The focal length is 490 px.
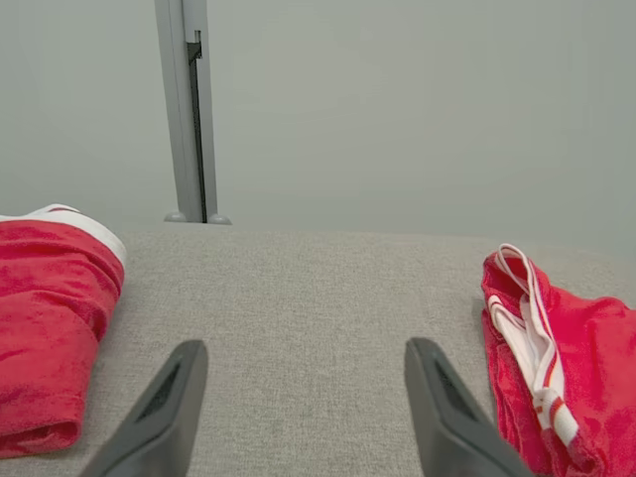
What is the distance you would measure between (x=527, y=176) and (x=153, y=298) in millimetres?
639

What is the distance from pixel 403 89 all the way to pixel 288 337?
0.519 meters

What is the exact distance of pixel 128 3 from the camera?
0.658 metres

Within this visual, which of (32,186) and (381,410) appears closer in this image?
(381,410)

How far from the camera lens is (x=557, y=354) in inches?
9.81

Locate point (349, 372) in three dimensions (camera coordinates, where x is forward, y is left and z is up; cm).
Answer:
(26.9, -1.7, -7.4)

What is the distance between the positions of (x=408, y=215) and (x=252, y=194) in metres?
0.253

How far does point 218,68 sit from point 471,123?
1.214ft

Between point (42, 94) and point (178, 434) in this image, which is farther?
point (42, 94)

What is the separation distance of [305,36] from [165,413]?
675mm

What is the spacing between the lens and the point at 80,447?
0.209 meters

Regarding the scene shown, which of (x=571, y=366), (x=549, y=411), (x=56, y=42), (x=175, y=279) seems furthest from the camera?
(x=56, y=42)

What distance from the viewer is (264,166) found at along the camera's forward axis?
773mm

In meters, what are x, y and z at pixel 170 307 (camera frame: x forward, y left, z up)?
(0.311, 0.095, -0.045)

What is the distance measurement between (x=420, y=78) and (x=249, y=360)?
0.555 metres

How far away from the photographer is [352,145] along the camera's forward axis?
2.475ft

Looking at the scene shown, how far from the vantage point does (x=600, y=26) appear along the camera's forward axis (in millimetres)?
677

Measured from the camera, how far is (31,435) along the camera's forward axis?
20.0 centimetres

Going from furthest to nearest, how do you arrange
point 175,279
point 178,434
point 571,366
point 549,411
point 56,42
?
point 56,42 > point 175,279 > point 571,366 > point 549,411 > point 178,434

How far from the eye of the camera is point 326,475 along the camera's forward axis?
208mm

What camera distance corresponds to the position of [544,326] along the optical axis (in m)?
0.268

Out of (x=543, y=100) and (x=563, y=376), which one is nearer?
(x=563, y=376)

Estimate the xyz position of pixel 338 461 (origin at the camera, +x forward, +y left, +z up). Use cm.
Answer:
(21.5, -0.9, -10.0)
